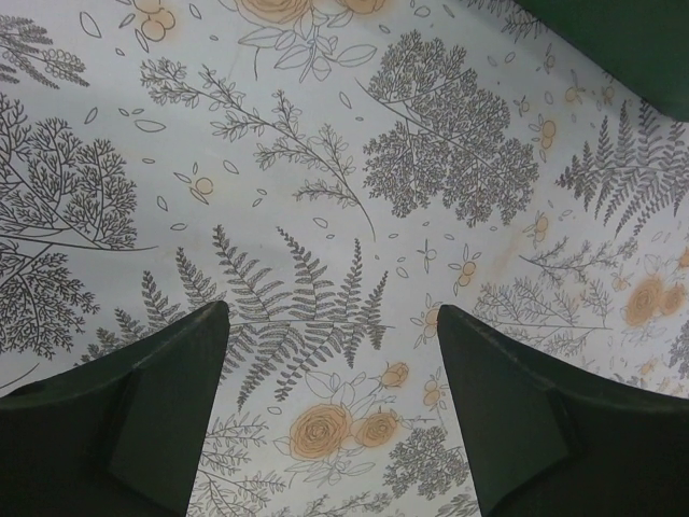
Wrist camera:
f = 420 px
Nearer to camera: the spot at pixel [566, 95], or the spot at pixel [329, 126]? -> The spot at pixel [329, 126].
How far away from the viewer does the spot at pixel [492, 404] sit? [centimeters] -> 9.9 centimetres.
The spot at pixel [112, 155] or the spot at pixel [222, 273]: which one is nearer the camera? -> The spot at pixel [112, 155].
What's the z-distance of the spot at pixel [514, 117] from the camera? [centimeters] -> 23.9 centimetres.
